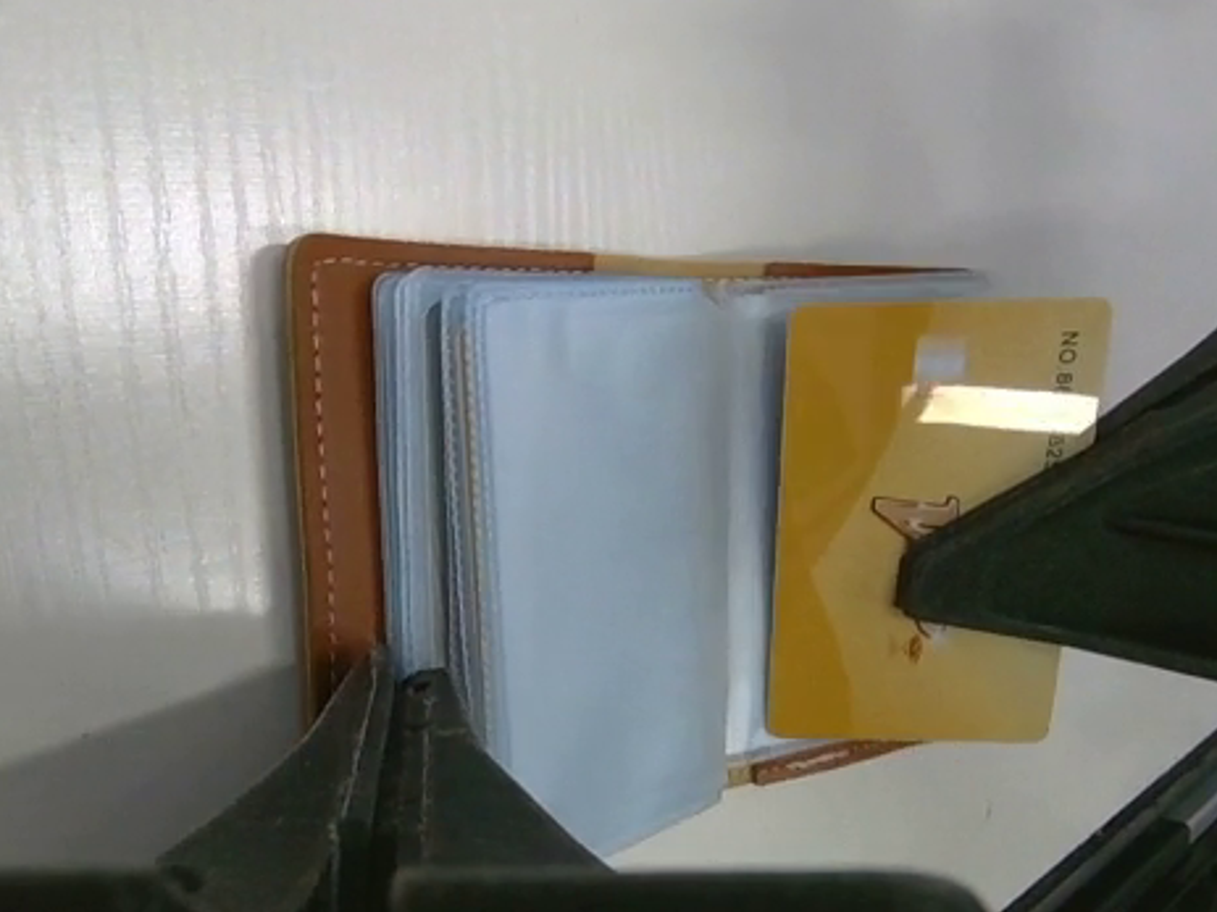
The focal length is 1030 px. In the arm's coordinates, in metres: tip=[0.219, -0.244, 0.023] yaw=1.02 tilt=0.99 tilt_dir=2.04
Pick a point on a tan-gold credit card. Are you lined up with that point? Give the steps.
Tan-gold credit card: pixel (918, 406)
Where the gripper would land, going straight down: (364, 678)
Gap right in the image ~ 0.095 m
Gap up in the image ~ 0.044 m
Image right, in the arm's axes = (cos(yaw), sin(yaw)) = (cos(1.02), sin(1.02)) = (0.523, 0.852)
Image up, in the arm's axes = (-sin(yaw), cos(yaw)) = (-0.852, 0.523)
Move = gap right * image right + gap up * image up = 0.095 * (0.523, 0.852) + 0.044 * (-0.852, 0.523) = (0.012, 0.104) m
New position = tip + move = (0.219, -0.244) + (0.012, 0.104) = (0.231, -0.140) m
Distance to move = sqrt(0.012**2 + 0.104**2) = 0.105 m
Lined up (within 0.02 m)? 0.105 >= 0.02, so no
